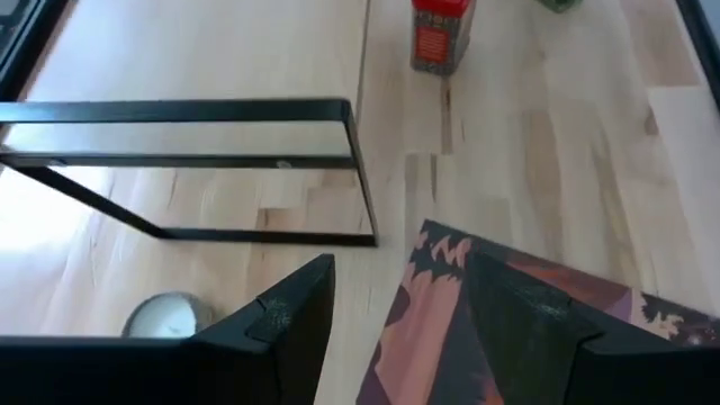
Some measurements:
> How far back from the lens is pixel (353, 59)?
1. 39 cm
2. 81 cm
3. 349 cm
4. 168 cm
1
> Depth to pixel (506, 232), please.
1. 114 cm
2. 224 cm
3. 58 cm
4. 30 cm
4
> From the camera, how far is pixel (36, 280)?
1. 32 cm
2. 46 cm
1
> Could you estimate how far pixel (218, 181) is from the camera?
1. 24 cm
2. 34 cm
2
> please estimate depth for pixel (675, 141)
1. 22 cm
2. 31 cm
2
